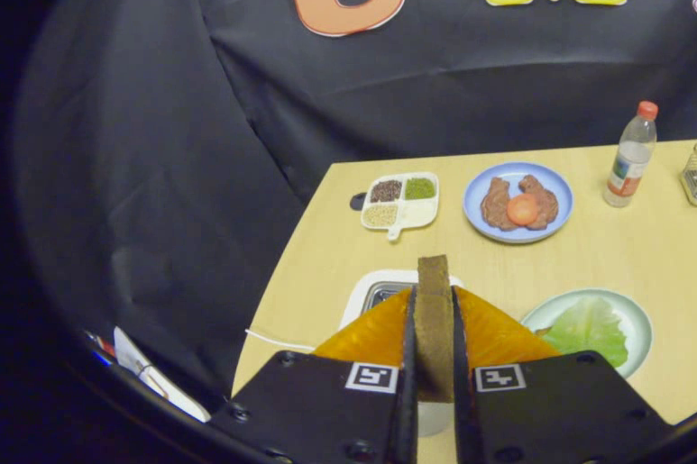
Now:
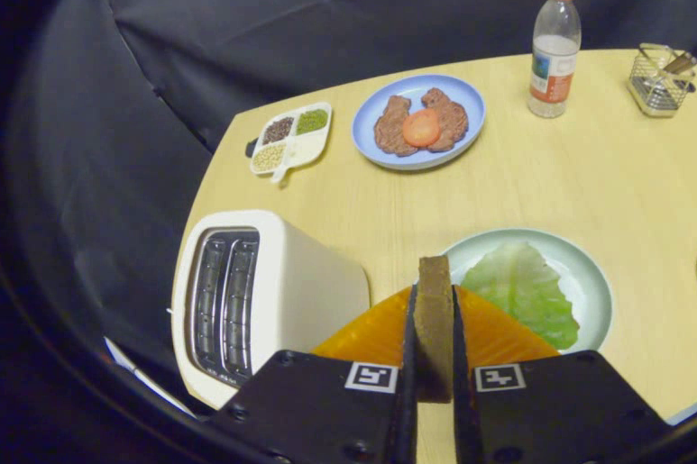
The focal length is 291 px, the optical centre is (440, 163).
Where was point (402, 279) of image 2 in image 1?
hidden
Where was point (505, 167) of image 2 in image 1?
[584, 244]
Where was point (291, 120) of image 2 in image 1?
[399, 184]
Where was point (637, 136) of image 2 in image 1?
[684, 221]
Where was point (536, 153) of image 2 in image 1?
[608, 234]
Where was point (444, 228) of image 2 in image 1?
[538, 288]
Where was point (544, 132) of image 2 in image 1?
[614, 219]
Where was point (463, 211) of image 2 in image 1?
[552, 277]
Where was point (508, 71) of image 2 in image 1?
[588, 163]
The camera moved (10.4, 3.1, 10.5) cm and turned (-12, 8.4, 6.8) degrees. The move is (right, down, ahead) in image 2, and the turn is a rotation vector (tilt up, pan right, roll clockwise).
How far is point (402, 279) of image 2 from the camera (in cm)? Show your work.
In image 1: hidden, so can't triangulate
Estimated depth ≈ 29.7 cm
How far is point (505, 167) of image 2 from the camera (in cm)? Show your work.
In image 1: (584, 244)
Lens distortion: too large to triangulate
Estimated depth ≈ 38.3 cm
